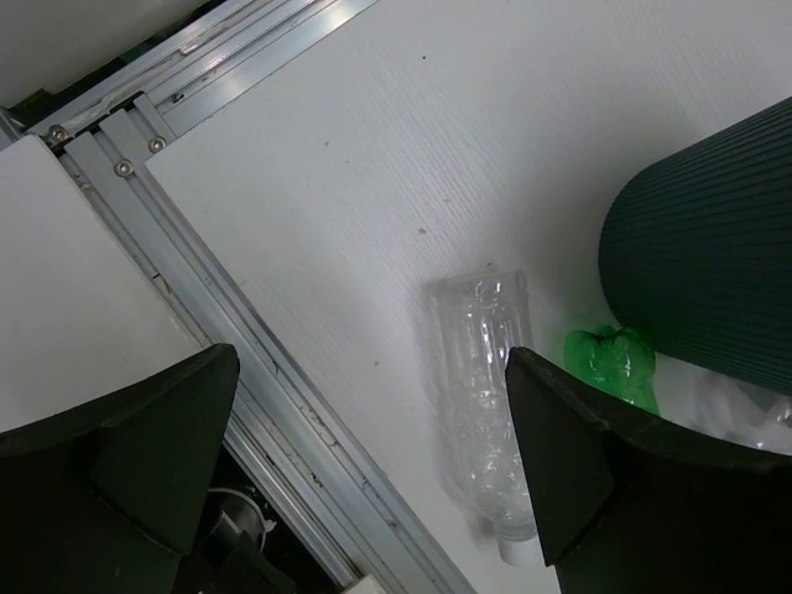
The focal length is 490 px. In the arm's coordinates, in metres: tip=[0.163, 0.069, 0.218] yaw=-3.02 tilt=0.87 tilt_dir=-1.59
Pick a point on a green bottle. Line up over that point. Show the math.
Green bottle: at (611, 359)
Going straight down, the gripper lands at: (334, 317)
Gap right in the image ≈ 0.186 m
Gap up in the image ≈ -0.027 m
Image right, in the arm's axes = (cos(yaw), sin(yaw)) = (cos(-3.02), sin(-3.02)) = (-0.993, -0.121)
Image up, in the arm's axes = (-sin(yaw), cos(yaw)) = (0.121, -0.993)
Move = gap right * image right + gap up * image up = 0.186 * (-0.993, -0.121) + (-0.027) * (0.121, -0.993) = (-0.188, 0.004) m
New position = tip + move = (0.163, 0.069) + (-0.188, 0.004) = (-0.025, 0.073) m
Length of the move = sqrt((-0.188)^2 + 0.004^2) = 0.188 m
Lined up already (within 0.02 m)? 0.188 >= 0.02, so no
